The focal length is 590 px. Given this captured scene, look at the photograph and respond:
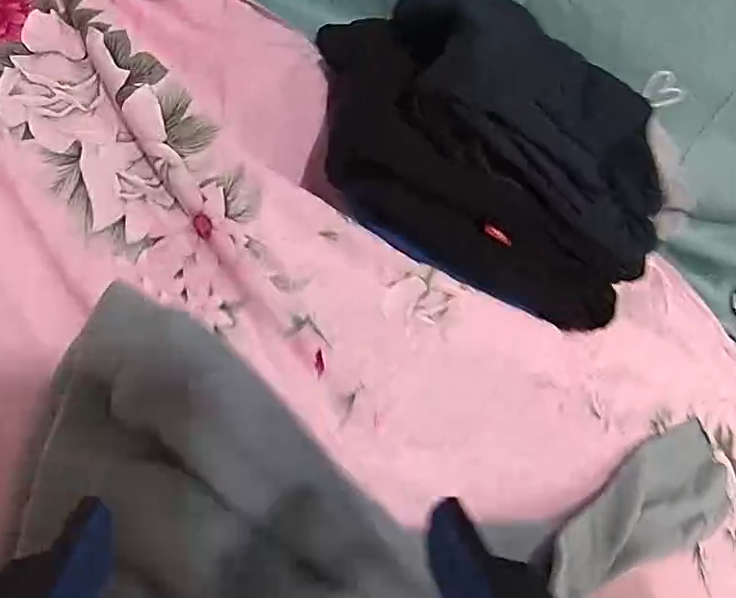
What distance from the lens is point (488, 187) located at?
1.163 ft

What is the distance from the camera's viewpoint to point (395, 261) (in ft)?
1.163

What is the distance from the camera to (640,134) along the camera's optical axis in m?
0.409

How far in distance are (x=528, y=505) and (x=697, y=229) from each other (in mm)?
470

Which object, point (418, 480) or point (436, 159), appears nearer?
point (418, 480)

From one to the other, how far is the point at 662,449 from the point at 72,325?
47.0cm

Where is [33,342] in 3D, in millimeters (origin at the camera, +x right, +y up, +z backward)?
(-134, -16, -211)

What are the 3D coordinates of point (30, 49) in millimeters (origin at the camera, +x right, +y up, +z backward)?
(-194, 157, -292)

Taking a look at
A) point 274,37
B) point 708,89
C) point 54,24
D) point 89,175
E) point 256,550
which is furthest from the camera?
point 708,89

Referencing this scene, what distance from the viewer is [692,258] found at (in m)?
0.657

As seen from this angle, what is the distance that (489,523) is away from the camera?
0.996 ft

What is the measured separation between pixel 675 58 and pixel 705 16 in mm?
57

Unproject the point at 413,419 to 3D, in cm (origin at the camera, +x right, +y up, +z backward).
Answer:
(2.5, -6.4, -31.2)

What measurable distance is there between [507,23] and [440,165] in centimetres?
11.7

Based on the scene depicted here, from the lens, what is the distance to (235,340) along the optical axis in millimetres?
272

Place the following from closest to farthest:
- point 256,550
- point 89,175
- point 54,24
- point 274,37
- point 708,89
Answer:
1. point 256,550
2. point 89,175
3. point 54,24
4. point 274,37
5. point 708,89

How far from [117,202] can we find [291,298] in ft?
0.334

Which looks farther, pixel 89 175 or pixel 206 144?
pixel 206 144

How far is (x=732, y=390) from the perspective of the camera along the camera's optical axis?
640mm

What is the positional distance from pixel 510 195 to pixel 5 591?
0.342m

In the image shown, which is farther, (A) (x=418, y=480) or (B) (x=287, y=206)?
(B) (x=287, y=206)

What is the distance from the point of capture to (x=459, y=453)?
319 millimetres

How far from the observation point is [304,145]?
0.358 m
